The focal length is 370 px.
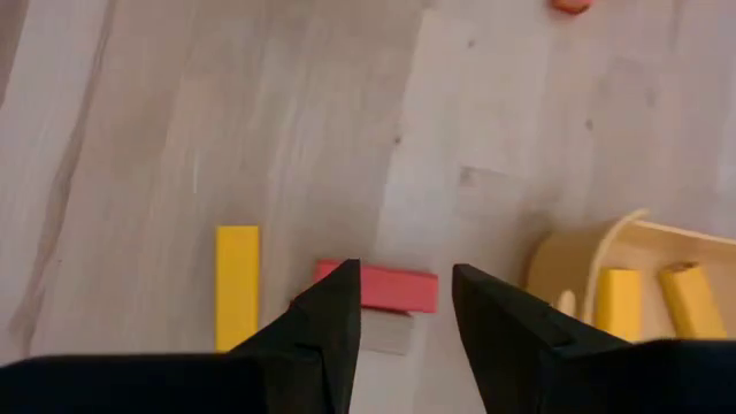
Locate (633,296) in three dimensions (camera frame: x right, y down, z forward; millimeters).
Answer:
(163, 54, 230)

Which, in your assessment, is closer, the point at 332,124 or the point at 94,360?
the point at 94,360

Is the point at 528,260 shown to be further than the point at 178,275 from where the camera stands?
Yes

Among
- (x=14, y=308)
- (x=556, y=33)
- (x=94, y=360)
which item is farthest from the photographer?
(x=556, y=33)

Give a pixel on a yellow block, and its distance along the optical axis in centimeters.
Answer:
[237,285], 21.7 centimeters

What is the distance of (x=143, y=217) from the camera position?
223 millimetres

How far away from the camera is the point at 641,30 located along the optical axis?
26.9 cm

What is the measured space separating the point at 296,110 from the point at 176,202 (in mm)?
92

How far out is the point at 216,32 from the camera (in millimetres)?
231

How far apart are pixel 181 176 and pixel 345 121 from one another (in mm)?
107

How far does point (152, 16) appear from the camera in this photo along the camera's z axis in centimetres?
22.7

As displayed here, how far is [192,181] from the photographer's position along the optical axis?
228 mm

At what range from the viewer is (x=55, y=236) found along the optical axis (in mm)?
217

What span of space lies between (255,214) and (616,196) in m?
0.249

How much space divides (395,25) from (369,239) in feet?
0.465

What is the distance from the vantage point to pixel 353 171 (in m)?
0.240

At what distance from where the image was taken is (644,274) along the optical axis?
0.849 feet

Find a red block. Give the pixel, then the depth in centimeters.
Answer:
(389,286), 23.0 centimeters

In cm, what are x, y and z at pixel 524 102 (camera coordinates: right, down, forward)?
(10.7, -7.3, 25.6)
